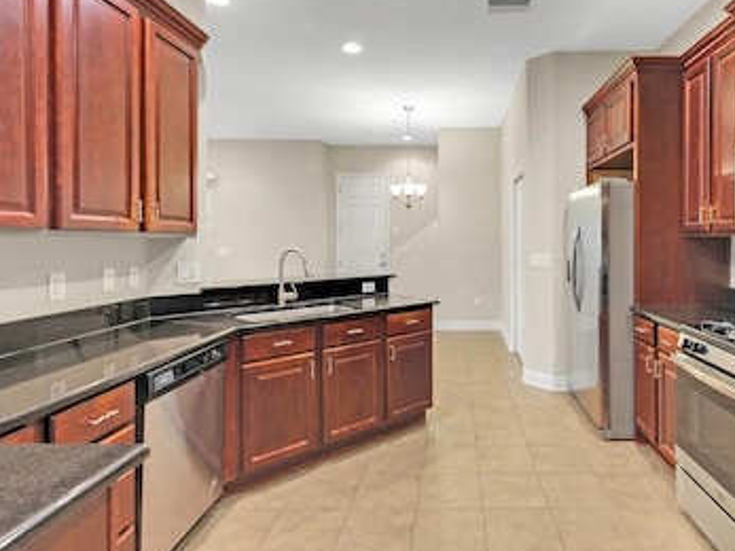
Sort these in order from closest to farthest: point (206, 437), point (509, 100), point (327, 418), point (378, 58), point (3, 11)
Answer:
point (3, 11) → point (206, 437) → point (327, 418) → point (378, 58) → point (509, 100)

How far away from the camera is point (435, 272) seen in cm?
767

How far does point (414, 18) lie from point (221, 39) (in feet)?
5.53

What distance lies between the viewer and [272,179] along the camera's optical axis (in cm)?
860

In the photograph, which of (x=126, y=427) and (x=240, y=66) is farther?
(x=240, y=66)

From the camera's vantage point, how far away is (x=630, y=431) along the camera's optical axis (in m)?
3.21

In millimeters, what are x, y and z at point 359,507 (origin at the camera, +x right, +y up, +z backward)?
(0, -1177, -2681)

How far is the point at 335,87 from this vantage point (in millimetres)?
5638

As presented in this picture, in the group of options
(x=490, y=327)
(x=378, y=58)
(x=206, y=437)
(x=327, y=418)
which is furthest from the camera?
(x=490, y=327)

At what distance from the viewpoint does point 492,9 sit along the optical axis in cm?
347

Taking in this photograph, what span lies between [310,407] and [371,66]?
3.35 metres

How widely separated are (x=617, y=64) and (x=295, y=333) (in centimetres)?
363

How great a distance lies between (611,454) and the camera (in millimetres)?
3042

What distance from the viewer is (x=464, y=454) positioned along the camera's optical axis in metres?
3.24

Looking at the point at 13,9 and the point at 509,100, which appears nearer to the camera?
the point at 13,9

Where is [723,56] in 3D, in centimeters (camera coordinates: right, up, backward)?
(199, 122, -244)

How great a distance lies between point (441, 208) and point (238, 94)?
3.10 metres

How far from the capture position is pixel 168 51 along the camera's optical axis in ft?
9.06

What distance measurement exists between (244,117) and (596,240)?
17.7 ft

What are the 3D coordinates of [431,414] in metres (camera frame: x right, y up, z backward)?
(0.56, -1.10, -4.04)

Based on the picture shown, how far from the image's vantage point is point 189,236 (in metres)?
3.19

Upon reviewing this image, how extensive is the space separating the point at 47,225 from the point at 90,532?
1405 mm
